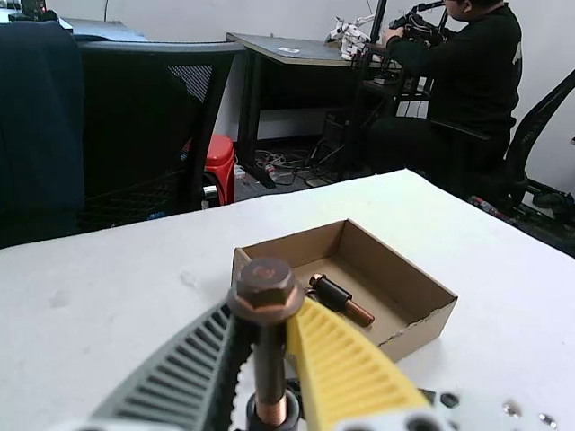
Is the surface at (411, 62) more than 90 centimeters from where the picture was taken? yes
